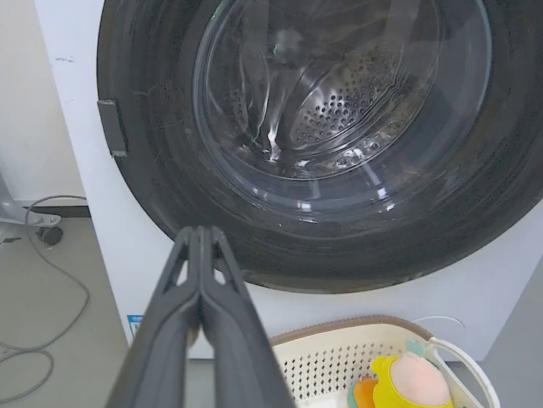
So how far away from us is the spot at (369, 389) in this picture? I'd estimate 55.5 centimetres.
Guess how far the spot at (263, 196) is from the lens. Roughly 49.0 centimetres from the viewpoint.
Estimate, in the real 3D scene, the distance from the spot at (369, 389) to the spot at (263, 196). roughly 33.1 centimetres
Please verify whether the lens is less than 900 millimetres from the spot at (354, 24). yes
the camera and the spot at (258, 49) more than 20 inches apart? no
